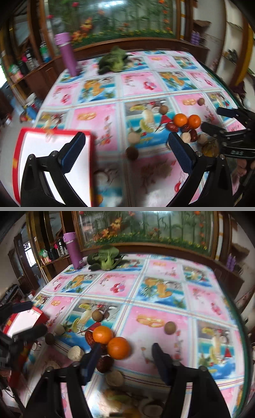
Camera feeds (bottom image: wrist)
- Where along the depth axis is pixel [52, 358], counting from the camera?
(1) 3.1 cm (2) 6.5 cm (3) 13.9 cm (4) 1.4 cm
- 3
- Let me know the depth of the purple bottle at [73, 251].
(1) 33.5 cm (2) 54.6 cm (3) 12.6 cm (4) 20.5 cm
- 1
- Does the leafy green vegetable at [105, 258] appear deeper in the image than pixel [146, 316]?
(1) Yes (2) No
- 1
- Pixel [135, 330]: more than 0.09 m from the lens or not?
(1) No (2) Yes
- 2
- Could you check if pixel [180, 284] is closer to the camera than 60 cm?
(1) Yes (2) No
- 1
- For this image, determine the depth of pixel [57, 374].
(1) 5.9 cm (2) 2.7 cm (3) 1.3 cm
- 1
